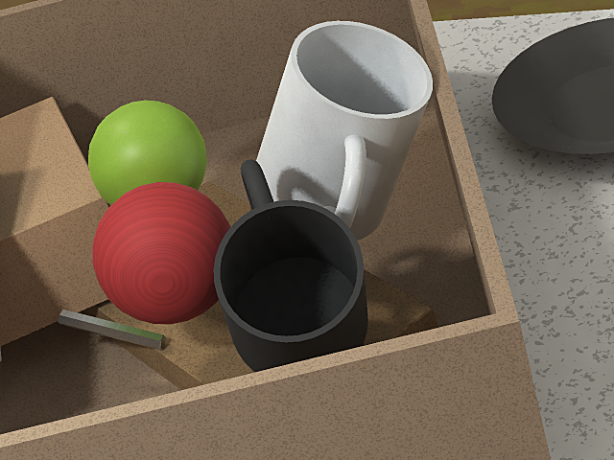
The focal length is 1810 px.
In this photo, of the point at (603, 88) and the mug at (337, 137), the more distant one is the point at (603, 88).
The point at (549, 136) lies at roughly 105.2cm from the camera.
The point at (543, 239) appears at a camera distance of 99.7cm.
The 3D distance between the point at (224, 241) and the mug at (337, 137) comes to 8.7cm.
